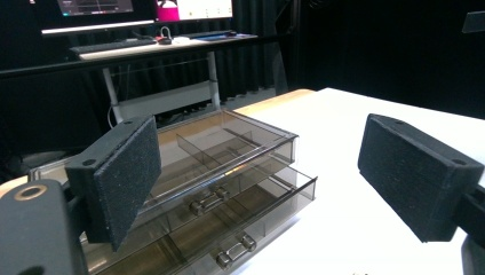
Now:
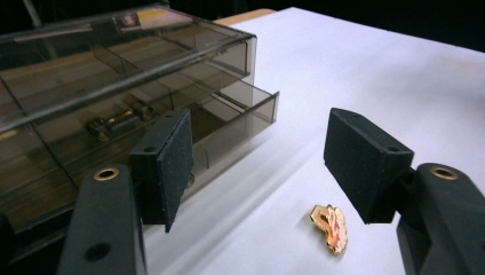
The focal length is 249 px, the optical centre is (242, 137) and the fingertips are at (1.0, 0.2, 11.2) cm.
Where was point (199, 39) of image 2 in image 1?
[256, 134]
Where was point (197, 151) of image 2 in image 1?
[258, 223]
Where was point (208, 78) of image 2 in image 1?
[263, 162]
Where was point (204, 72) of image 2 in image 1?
[262, 162]
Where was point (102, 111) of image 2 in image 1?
[197, 194]
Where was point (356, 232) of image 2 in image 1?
out of view
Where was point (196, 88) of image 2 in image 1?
[254, 171]
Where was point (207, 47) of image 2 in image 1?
[265, 146]
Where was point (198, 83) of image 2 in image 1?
[256, 166]
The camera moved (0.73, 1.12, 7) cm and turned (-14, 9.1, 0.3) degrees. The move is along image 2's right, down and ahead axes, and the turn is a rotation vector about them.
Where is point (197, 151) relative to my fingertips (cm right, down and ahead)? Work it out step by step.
Same point in image 1: (258, 223)
Lens distortion: small
Corrected for the turn = (258, 223) rotated by (14, -9.1, -0.3) degrees = (219, 159)
Parallax in x = 219 − 197 = 22 px
Pixels from centre = 219 − 242 = -23 px
Depth = (focal length × move right − pixels from centre × move ahead) ÷ parallax = (249 × 0.73 − (-23) × 7) ÷ 22 = (181.77 − (-161)) ÷ 22 = 342.77 ÷ 22 = 15.6 cm
Right of the camera = (x − centre x) × depth ÷ focal length = (197 − 242) × 15.6 ÷ 249 = -2.8 cm
Down from the camera = (y − centre y) × depth ÷ focal length = (151 − 137) × 15.6 ÷ 249 = 0.9 cm
From the fingertips = (right, down, depth) − fingertips = (-2.8, 0.9, 15.6) − (1.0, 0.2, 11.2) = (-3.8, 0.7, 4.4) cm
Between the fingers? no
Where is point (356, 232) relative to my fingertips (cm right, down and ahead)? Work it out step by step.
Same point in image 1: out of view, so can't triangulate
Depth by eye ≈ 18.1 cm
Right of the camera = (x − centre x) × depth ÷ focal length = (356 − 242) × 18.1 ÷ 249 = 8.3 cm
Down from the camera = (y − centre y) × depth ÷ focal length = (232 − 137) × 18.1 ÷ 249 = 6.9 cm
From the fingertips = (right, down, depth) − fingertips = (8.3, 6.9, 18.1) − (1.0, 0.2, 11.2) = (7.3, 6.7, 6.9) cm
Between the fingers? no
